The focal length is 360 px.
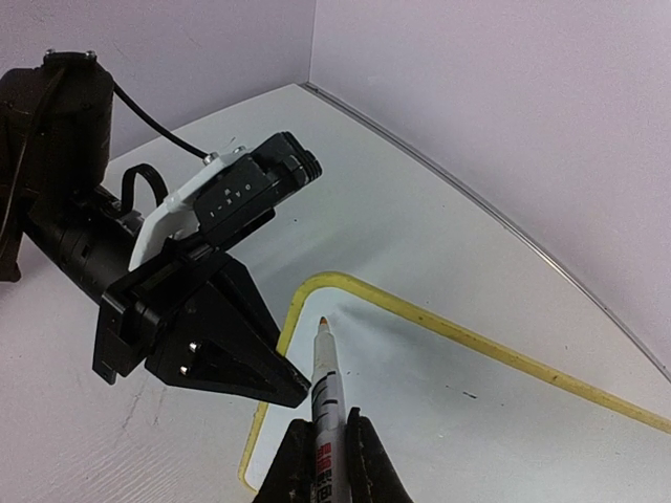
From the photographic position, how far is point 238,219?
139mm

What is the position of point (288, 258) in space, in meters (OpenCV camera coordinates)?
(-0.045, 0.007, 0.410)

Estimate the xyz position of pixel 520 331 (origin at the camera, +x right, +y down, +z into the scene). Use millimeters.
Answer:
(226, 93, 378)

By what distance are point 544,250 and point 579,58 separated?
282 millimetres

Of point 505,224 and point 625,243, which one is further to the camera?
point 505,224

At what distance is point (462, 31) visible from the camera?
0.413 metres

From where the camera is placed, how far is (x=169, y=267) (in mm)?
160

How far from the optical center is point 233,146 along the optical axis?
520 mm

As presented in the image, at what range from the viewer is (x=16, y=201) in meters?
0.137

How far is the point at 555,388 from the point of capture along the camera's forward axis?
0.136 m

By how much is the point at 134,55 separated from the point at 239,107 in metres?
0.213

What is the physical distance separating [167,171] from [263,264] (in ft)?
0.719

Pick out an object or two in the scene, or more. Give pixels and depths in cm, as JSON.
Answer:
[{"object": "marker", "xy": [326, 383], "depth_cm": 10.7}]

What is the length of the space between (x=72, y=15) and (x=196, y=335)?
18.19 inches

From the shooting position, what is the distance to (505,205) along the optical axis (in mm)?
506

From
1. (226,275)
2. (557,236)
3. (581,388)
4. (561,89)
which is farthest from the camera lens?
(557,236)

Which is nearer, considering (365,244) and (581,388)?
(581,388)

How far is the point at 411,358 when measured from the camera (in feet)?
0.514
